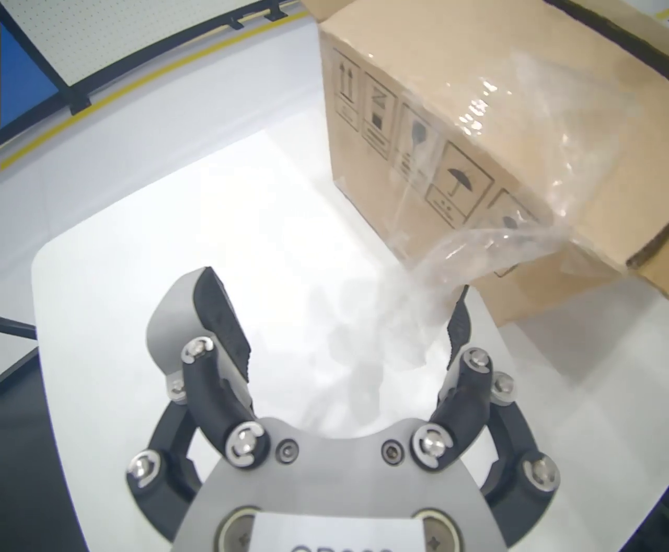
Q1. Of the white bench at (x=183, y=220) and pixel (x=486, y=257), which has the smaller depth?
A1. Pixel (x=486, y=257)

Q2. How far away does pixel (x=267, y=306) sit from the point where this was shot?
A2. 0.26 m

Q3. Tell me the distance between the camera and pixel (x=569, y=250).
A3. 0.10 m

Q4. How far does the camera sit from pixel (x=119, y=362)?
A4. 0.24 m

Q5. is pixel (x=571, y=476) nearer to camera compared to pixel (x=348, y=6)
A5. Nope

